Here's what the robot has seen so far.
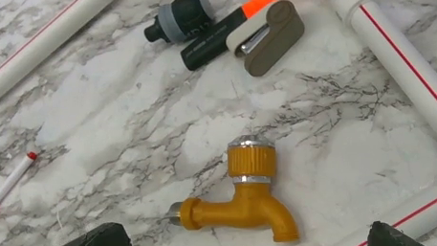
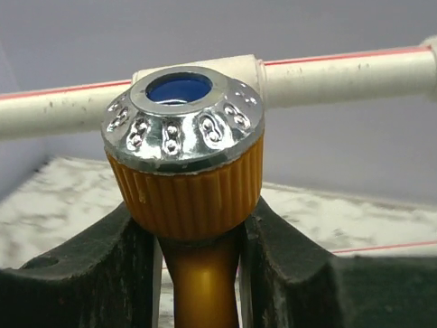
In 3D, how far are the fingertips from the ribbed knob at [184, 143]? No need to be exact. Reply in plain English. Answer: The ribbed knob at [184, 143] sits 69 mm from the gripper's fingertips.
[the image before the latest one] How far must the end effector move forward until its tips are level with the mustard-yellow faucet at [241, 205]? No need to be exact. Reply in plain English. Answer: The mustard-yellow faucet at [241, 205] lies ahead of the gripper tips, along the gripper axis, by 109 mm.
